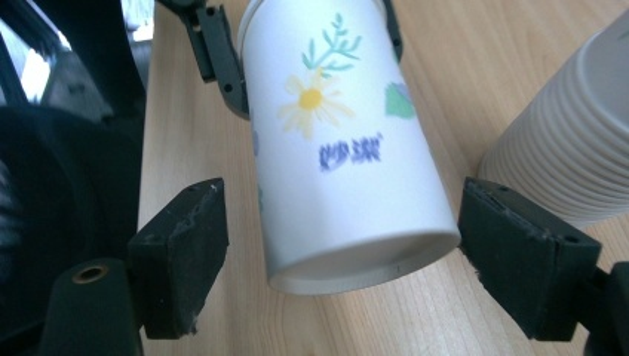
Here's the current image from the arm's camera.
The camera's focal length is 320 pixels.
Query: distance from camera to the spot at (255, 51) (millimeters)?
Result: About 101mm.
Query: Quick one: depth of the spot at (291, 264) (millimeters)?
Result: The camera is 79mm from the spot at (291, 264).
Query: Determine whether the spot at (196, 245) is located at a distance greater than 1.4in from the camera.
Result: yes
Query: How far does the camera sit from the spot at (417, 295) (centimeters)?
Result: 18.9cm or so.
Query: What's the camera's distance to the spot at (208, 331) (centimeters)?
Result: Approximately 18.6cm.
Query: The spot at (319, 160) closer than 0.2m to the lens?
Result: yes
